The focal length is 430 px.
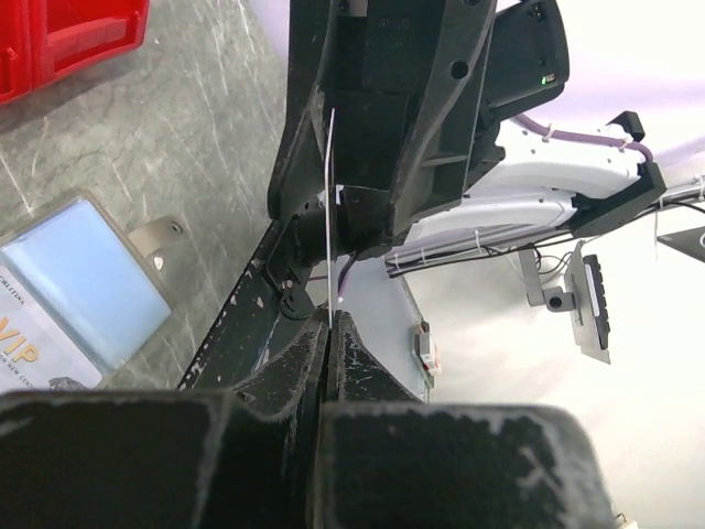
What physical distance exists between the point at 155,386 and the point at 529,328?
98.0cm

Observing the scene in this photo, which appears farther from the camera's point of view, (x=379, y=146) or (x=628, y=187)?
(x=628, y=187)

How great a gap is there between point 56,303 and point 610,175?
46.2 cm

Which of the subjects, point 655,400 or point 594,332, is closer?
point 594,332

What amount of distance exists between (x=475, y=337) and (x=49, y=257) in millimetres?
1027

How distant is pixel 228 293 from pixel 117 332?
13.1 cm

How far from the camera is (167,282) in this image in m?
0.34

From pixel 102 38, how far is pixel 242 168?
0.653 feet

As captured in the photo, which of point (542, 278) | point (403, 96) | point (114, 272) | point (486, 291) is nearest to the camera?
point (403, 96)

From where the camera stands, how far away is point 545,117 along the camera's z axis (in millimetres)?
679

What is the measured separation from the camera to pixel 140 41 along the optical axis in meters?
0.33

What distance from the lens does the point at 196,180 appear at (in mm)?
403

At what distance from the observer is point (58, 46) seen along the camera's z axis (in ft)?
0.81

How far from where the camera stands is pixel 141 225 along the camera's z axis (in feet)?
1.08

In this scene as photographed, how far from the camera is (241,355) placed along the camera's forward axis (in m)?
0.40

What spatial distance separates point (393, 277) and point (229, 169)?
490mm

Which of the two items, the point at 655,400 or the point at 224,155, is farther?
the point at 655,400

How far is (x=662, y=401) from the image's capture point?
3.637 feet

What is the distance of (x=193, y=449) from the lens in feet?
0.10

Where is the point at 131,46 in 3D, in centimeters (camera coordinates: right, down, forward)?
(-16.4, -16.5, 31.8)

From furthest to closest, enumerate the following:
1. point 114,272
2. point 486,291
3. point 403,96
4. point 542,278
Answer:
point 486,291 > point 542,278 > point 114,272 > point 403,96

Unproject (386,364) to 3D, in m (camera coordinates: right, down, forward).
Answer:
(0.060, 0.167, 0.747)

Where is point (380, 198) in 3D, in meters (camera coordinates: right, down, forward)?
(0.030, -0.071, 0.450)
